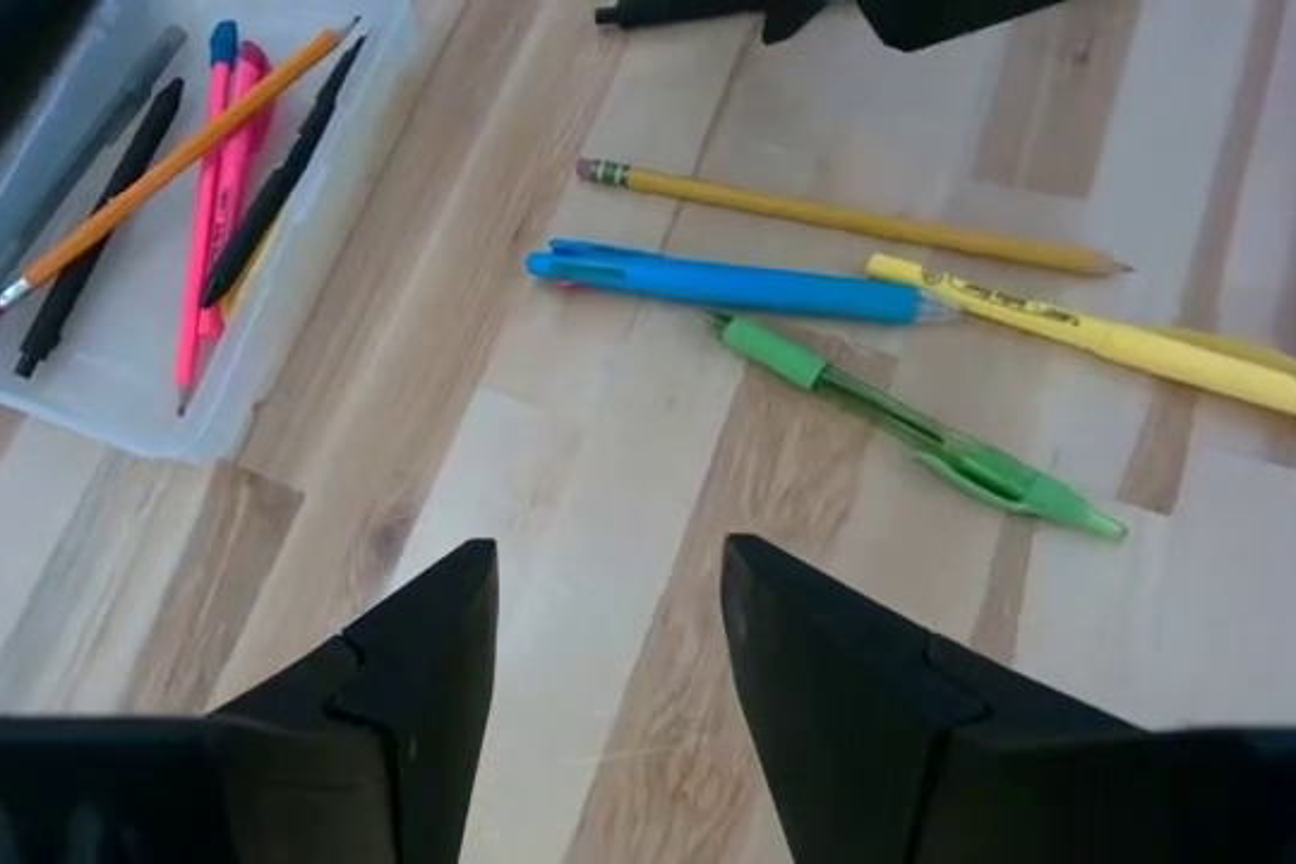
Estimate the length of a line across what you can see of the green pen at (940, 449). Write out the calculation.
Actual size: about 13.3 cm
Endpoints: (720, 334), (1111, 539)
Apparent size = sqrt((1111 - 720)^2 + (539 - 334)^2) = 441 px
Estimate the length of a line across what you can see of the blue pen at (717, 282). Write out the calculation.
Actual size: about 14.9 cm
Endpoints: (529, 257), (957, 316)
Apparent size = sqrt((957 - 529)^2 + (316 - 257)^2) = 432 px
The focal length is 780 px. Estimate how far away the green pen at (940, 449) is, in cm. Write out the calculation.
Distance = focal length * actual size / apparent size = 780 * 13.3 / 441 = 23.5 cm
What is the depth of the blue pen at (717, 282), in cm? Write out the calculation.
Distance = focal length * actual size / apparent size = 780 * 14.9 / 432 = 26.9 cm
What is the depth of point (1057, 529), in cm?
23.6
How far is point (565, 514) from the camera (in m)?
0.265
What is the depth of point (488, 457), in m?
0.276
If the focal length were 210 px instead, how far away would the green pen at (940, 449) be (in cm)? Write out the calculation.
Distance = focal length * actual size / apparent size = 210 * 13.3 / 441 = 6.3 cm
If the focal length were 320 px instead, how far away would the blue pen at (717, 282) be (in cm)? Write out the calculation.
Distance = focal length * actual size / apparent size = 320 * 14.9 / 432 = 11.0 cm
